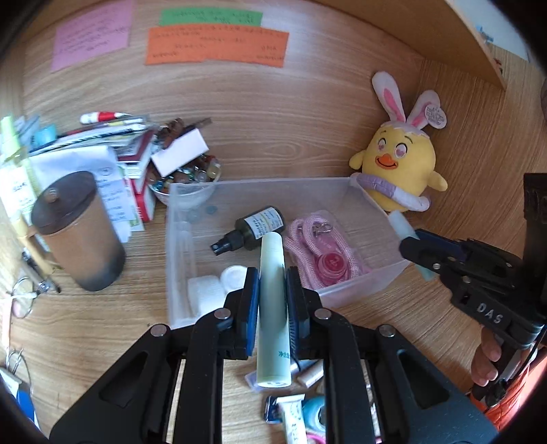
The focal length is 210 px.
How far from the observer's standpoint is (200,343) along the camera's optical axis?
0.060 metres

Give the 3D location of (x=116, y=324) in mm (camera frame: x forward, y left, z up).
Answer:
(155, 166, -109)

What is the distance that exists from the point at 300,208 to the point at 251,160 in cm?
13.1

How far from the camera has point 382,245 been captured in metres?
0.253

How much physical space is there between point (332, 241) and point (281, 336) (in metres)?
0.173

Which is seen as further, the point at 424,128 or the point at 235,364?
the point at 424,128

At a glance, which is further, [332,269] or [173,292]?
[332,269]

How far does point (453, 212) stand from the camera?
0.306 m

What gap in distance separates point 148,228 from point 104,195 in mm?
84

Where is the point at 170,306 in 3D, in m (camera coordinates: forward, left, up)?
(0.119, 0.069, -0.057)

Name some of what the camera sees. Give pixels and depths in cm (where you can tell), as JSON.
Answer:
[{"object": "dark spray bottle", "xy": [254, 227], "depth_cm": 23.5}, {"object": "clear plastic bin", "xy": [376, 280]}, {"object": "yellow chick plush", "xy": [400, 164], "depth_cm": 30.6}, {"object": "brown lidded cup", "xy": [78, 232]}, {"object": "red round case", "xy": [333, 267], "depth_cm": 21.2}, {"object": "pale green tube", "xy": [271, 307], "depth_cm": 10.4}]

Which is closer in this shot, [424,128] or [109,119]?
[109,119]

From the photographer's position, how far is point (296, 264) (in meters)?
0.238

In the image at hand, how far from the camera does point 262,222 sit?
0.793 feet

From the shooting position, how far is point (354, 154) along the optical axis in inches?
16.65

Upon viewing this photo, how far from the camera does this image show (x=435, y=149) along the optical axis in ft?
1.060

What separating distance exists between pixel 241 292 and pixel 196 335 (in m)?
0.036

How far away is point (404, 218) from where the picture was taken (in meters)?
0.159
